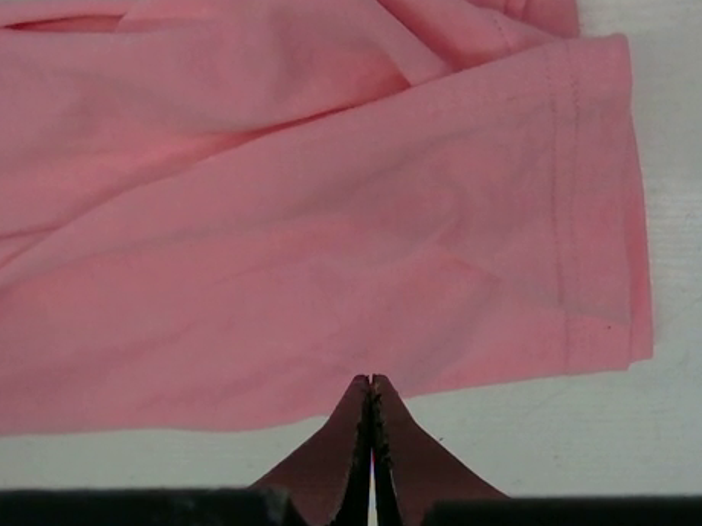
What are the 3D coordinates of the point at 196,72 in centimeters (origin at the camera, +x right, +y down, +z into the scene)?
(-5.1, -6.3, 20.5)

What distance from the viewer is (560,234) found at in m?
0.200

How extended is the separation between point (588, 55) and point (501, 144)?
0.034m

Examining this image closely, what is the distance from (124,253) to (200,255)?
0.107 ft

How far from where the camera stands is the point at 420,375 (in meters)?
0.250

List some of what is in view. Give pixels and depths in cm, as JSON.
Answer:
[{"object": "stitched hem", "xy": [595, 230], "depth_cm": 19.7}]

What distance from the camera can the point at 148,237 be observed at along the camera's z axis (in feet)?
0.797

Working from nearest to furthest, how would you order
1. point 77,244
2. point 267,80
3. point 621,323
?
point 267,80 → point 621,323 → point 77,244

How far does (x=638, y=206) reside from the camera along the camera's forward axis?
0.201 meters

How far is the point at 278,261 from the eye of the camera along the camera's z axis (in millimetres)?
241

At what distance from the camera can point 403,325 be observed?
0.796 ft

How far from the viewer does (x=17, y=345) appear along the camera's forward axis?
279 mm

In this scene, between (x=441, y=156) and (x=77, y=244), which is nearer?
(x=441, y=156)

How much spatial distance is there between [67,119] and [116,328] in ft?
0.293

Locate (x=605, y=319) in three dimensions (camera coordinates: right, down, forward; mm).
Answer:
(98, 22, 225)

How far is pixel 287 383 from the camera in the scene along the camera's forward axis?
0.864ft

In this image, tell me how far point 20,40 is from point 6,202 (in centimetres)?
6.6

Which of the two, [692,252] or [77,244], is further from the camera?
[77,244]
